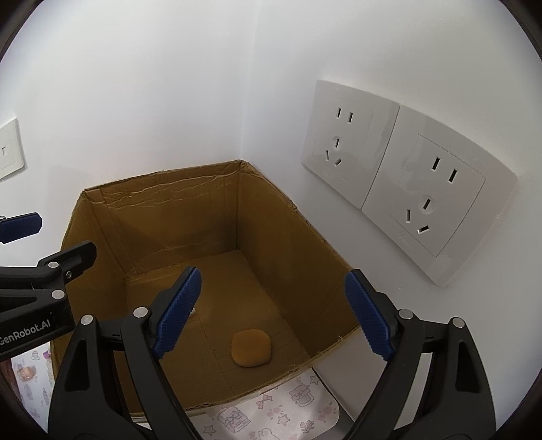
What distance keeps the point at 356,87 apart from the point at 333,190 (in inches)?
3.61

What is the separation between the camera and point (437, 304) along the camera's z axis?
101 millimetres

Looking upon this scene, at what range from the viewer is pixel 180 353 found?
0.26 m

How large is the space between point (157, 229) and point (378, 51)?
388 millimetres

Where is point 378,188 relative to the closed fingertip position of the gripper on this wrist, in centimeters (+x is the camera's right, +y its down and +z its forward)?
(7.3, -5.4, 0.2)

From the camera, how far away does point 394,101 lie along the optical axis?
101 millimetres

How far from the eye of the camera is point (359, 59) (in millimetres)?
115

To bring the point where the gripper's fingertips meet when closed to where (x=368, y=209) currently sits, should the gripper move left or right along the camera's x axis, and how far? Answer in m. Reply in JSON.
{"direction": "right", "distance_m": 0.070}

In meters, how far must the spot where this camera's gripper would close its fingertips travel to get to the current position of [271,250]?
0.18

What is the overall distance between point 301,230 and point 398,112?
0.16 metres

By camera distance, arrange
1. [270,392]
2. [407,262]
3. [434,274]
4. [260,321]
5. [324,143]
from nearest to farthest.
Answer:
1. [434,274]
2. [407,262]
3. [324,143]
4. [270,392]
5. [260,321]

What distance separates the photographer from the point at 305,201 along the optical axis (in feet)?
0.73

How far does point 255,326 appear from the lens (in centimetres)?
31.3

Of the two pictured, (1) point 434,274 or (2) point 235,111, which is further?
(2) point 235,111

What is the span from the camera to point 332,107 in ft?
0.49

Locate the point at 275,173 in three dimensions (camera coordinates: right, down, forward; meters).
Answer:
(0.005, -0.052, 0.267)

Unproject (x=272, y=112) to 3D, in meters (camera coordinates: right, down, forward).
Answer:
(0.001, -0.127, 0.239)

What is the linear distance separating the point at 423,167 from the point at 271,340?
1.048ft

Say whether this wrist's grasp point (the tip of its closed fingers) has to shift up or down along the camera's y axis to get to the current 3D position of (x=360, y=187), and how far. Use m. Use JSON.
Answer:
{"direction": "up", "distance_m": 0.056}

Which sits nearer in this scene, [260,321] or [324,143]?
[324,143]

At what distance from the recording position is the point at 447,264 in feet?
0.30

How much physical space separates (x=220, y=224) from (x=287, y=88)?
0.27 m

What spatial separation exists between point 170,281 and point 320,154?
0.35 m

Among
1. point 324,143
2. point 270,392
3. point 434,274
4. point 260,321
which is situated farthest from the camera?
point 260,321

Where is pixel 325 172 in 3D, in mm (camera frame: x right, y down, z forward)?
(47, -37, 178)

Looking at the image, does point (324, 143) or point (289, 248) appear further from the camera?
point (289, 248)

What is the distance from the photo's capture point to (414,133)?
96 millimetres
